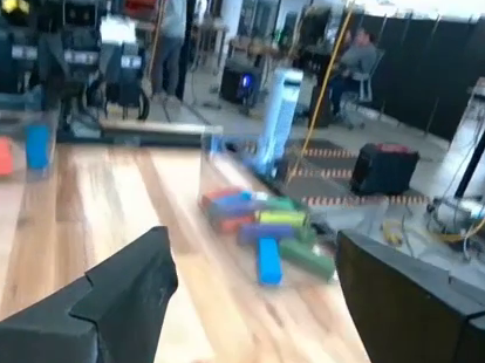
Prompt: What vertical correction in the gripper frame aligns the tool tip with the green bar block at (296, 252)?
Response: down 8.1in

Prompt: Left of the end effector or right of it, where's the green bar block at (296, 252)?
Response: right

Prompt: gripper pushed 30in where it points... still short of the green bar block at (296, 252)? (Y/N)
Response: N

